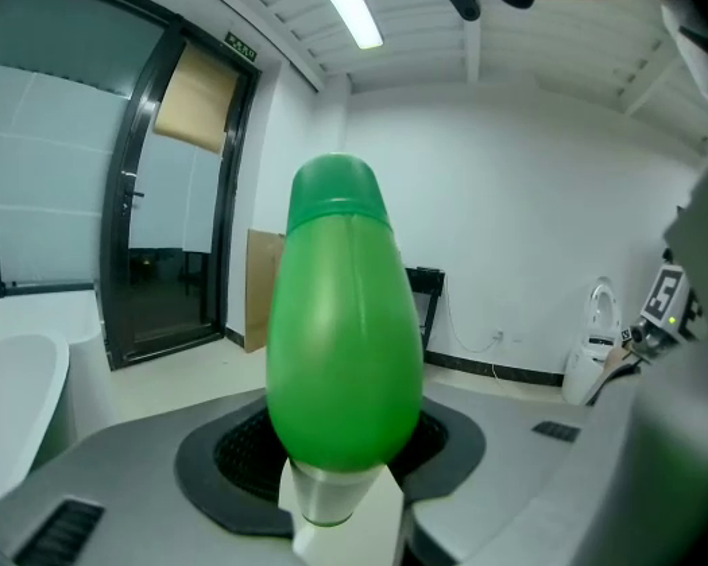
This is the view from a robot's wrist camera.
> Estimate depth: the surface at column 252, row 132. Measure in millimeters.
About 1329 millimeters
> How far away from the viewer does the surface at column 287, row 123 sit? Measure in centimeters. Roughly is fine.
About 146 centimeters
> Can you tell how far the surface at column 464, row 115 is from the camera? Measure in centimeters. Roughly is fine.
About 140 centimeters
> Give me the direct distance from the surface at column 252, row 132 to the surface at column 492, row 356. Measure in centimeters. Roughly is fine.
About 278 centimeters
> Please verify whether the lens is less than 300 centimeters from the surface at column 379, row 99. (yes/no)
Yes
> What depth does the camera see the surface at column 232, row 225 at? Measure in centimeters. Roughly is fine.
About 147 centimeters
